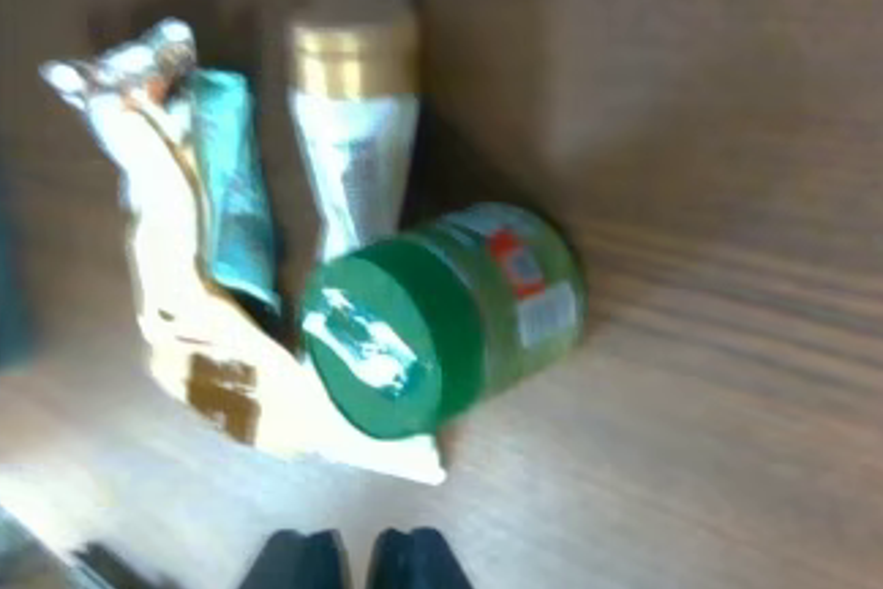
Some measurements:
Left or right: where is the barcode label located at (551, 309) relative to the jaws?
right
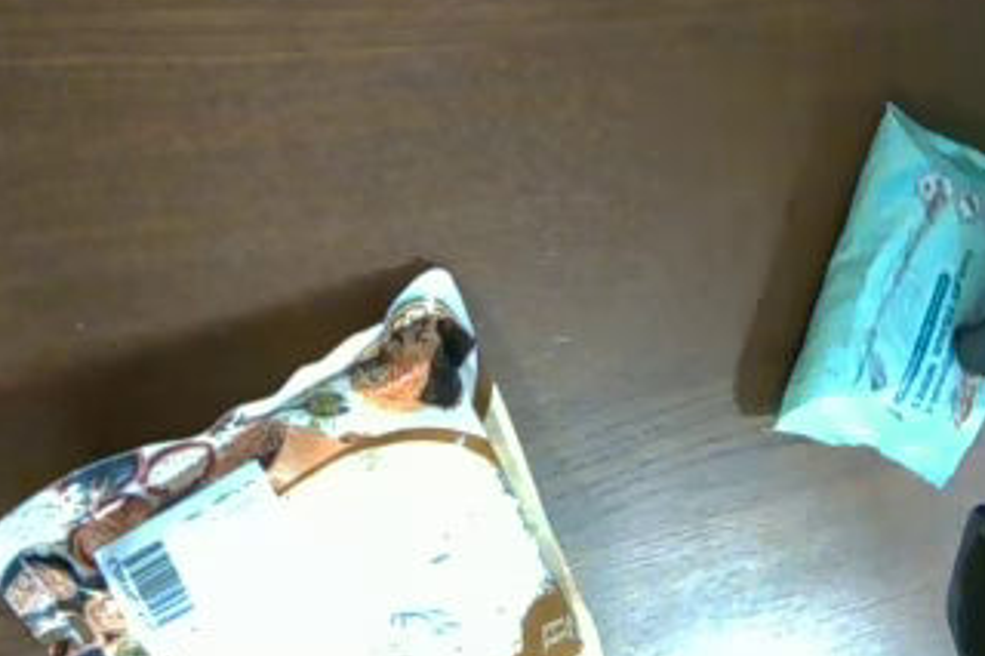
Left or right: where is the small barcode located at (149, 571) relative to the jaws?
left
